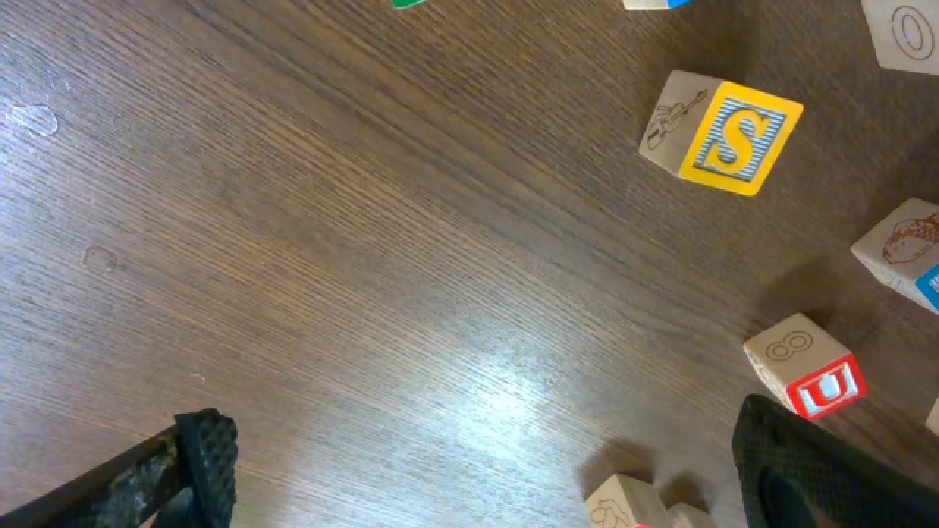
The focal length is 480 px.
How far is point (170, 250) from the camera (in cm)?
17.7
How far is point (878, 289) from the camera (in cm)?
21.8
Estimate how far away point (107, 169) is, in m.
0.161
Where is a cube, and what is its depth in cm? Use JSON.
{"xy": [722, 125], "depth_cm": 14.3}
